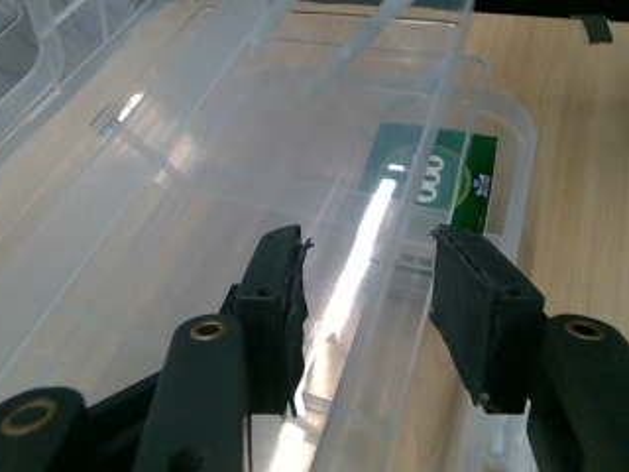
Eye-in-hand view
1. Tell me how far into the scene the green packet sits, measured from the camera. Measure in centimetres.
25.1 cm
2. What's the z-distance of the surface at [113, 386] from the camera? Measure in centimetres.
29.8 cm
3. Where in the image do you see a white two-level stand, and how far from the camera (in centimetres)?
Can't see any white two-level stand
